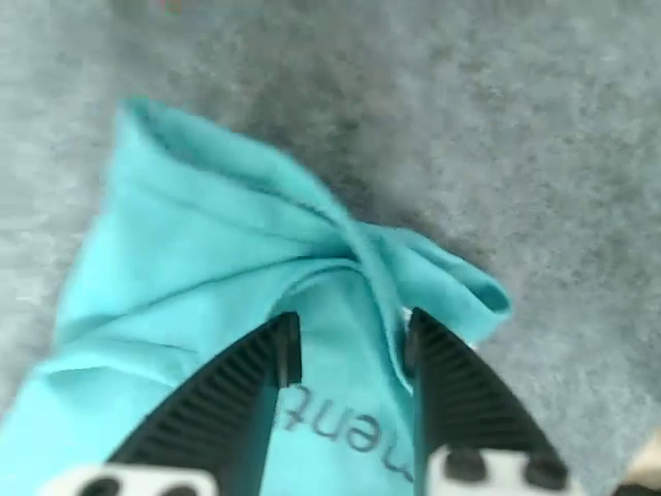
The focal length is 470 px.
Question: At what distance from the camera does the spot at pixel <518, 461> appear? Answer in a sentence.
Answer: The spot at pixel <518, 461> sits 3.0in from the camera.

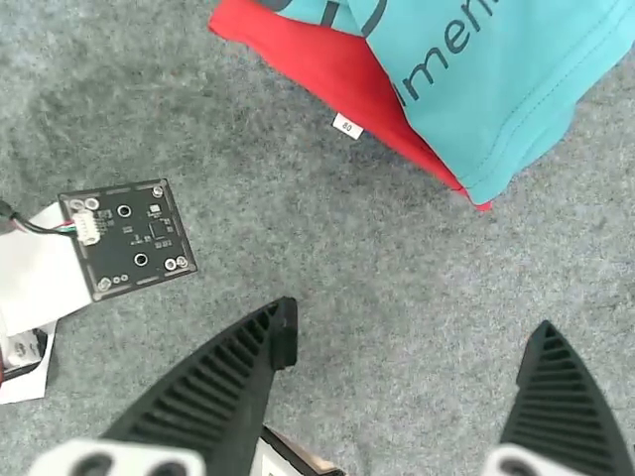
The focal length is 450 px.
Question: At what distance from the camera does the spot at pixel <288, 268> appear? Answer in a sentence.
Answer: The spot at pixel <288, 268> sits 10.4in from the camera.

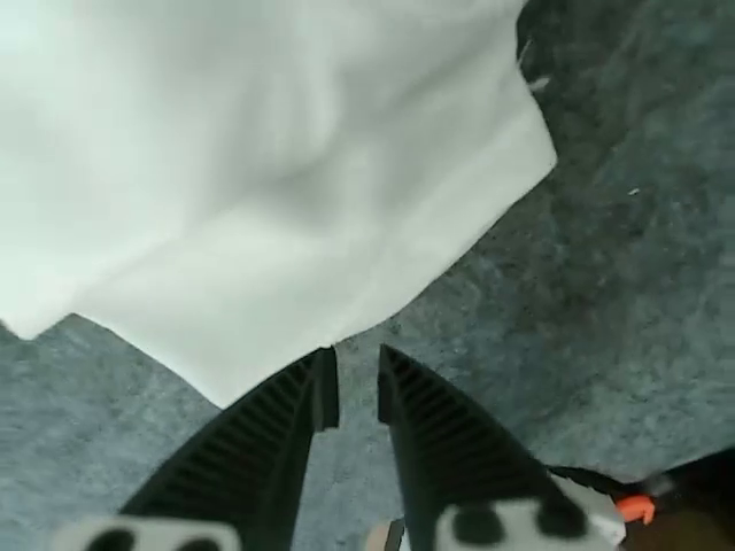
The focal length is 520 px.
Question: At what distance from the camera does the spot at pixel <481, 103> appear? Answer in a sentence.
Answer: The spot at pixel <481, 103> sits 4.9in from the camera.

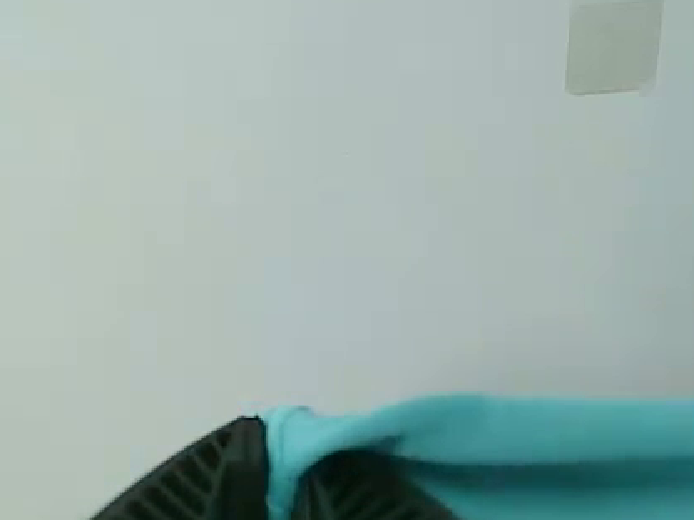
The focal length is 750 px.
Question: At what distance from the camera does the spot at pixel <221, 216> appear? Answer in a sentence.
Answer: The spot at pixel <221, 216> sits 20.1in from the camera.

